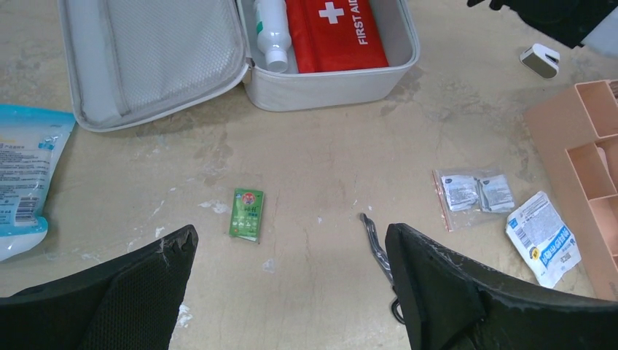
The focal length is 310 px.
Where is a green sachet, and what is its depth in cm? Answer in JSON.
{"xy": [245, 222], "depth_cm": 36.3}
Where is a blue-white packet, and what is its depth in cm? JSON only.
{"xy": [35, 129], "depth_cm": 35.0}
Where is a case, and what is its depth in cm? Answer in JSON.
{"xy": [162, 54], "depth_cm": 35.3}
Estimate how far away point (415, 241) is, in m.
0.122
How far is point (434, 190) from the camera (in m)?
0.449
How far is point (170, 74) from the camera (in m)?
0.347
